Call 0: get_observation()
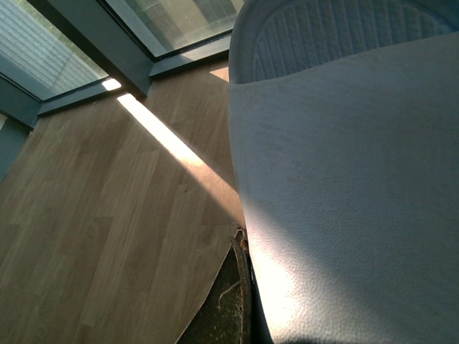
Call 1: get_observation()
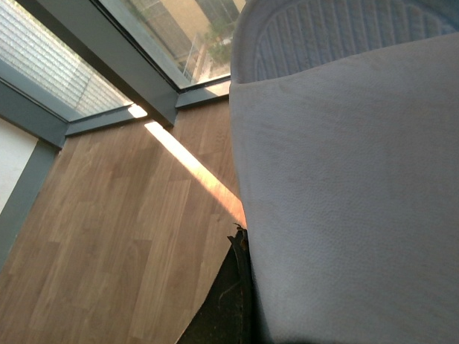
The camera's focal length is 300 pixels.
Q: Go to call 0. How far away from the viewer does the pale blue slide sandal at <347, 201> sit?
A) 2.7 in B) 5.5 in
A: A) 2.7 in
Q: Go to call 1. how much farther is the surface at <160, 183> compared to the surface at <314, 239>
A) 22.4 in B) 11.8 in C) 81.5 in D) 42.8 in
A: D) 42.8 in
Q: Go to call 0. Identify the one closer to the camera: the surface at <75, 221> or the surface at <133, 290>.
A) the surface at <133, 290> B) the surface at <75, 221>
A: A) the surface at <133, 290>
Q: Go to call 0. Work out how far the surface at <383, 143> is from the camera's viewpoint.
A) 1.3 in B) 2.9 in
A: B) 2.9 in
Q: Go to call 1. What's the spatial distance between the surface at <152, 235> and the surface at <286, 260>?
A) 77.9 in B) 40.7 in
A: B) 40.7 in
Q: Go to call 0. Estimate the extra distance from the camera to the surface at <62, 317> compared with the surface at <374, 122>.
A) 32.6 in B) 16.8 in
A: A) 32.6 in
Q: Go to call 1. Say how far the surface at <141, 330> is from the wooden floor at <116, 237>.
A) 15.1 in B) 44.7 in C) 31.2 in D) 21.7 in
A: A) 15.1 in
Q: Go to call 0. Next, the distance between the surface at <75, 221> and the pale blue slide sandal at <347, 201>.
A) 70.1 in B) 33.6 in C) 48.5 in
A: C) 48.5 in
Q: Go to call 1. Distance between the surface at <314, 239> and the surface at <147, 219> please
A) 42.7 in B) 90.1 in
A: A) 42.7 in
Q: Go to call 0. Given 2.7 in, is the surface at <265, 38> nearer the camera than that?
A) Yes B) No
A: B) No
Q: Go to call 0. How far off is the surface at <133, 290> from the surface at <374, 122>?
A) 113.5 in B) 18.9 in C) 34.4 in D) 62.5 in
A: C) 34.4 in
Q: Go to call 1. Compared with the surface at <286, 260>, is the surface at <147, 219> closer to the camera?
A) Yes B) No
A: B) No
